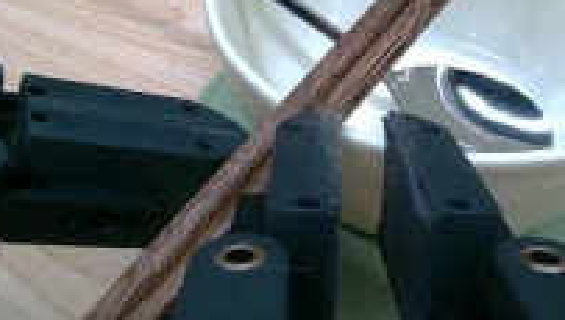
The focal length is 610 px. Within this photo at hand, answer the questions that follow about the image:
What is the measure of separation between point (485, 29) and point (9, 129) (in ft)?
0.52

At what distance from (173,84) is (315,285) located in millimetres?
170

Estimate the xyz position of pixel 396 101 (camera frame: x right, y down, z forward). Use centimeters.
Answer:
(3.4, -1.7, 17.6)

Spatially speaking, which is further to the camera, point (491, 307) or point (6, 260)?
point (6, 260)

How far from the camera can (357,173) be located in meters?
0.11

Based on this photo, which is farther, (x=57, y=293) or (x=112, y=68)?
(x=112, y=68)

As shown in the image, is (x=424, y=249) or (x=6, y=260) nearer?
(x=424, y=249)

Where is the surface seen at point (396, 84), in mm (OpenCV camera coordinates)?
(34, -22, 179)

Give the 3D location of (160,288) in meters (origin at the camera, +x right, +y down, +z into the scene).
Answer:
(-0.017, 0.018, 0.085)

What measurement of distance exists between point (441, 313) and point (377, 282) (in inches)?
3.76

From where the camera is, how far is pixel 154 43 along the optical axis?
0.815ft

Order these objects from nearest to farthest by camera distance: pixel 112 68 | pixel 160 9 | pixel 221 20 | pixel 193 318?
pixel 193 318, pixel 221 20, pixel 112 68, pixel 160 9

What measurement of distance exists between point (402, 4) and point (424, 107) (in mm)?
67

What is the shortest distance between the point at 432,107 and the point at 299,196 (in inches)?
4.19

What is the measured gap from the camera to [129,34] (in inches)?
9.95

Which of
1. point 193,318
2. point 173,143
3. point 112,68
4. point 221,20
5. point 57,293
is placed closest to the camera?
point 193,318

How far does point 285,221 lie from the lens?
0.234 feet

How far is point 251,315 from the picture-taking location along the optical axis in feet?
0.19

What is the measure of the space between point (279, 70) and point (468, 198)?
0.12m

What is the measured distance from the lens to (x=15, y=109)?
0.10 metres

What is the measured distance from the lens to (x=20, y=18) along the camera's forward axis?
10.41 inches

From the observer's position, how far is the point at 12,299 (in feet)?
0.59

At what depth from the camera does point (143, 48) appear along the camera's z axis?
0.25 m
